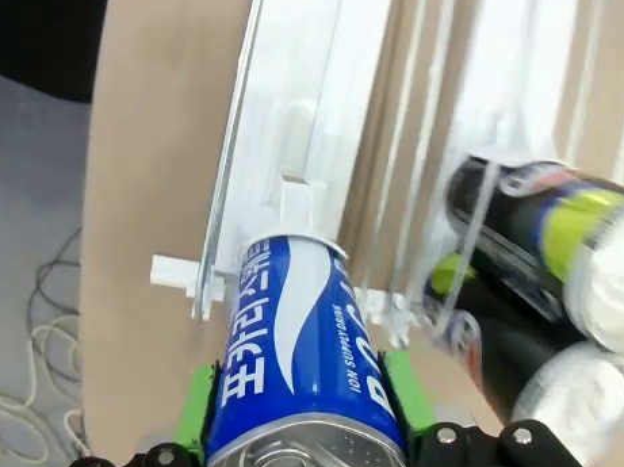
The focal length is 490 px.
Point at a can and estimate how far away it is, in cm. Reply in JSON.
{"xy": [305, 439], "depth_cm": 10.0}
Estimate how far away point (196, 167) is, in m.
0.27
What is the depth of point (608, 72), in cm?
25.8
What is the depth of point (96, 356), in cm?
30.3
